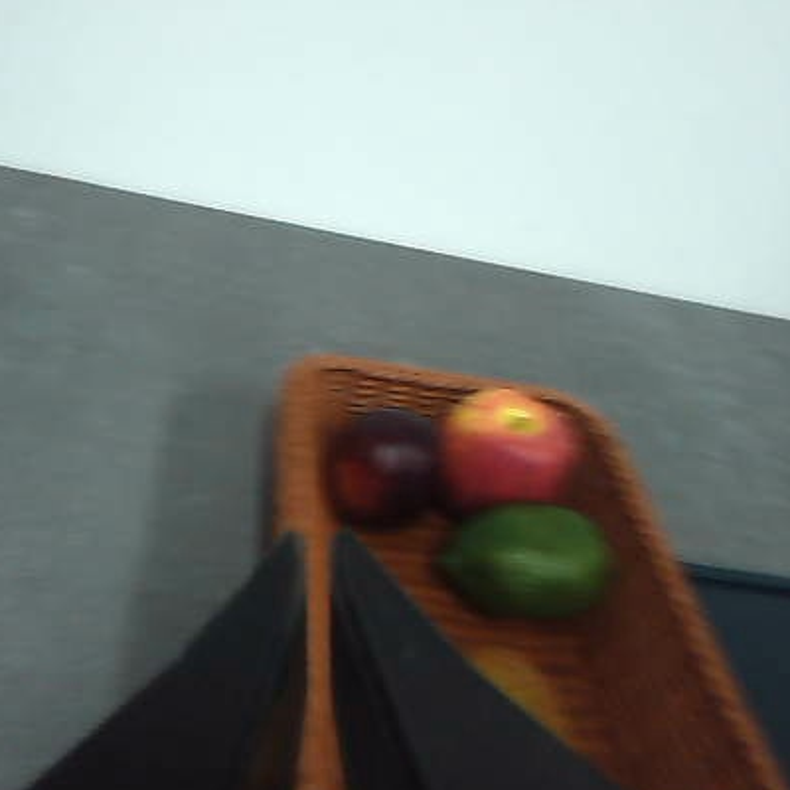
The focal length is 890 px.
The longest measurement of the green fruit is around 82 millimeters.
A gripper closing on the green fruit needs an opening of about 52 millimeters.
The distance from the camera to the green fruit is 424 millimeters.
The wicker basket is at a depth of 405 millimeters.
